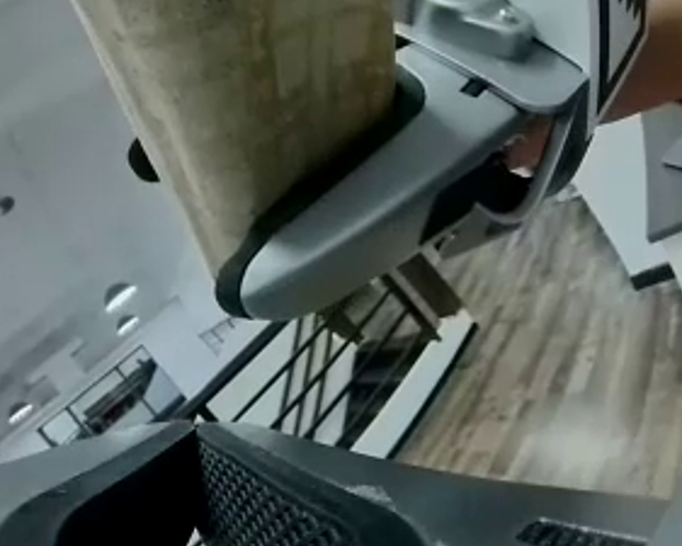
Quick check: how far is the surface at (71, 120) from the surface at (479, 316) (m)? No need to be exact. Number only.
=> 4.1
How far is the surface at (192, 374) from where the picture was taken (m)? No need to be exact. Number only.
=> 8.3
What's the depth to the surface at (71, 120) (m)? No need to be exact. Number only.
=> 2.7
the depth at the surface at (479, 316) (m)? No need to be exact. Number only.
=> 3.0
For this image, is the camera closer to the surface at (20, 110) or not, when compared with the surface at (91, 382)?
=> yes
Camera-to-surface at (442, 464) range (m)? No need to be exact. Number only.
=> 2.0
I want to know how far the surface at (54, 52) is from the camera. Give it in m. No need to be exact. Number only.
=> 2.1
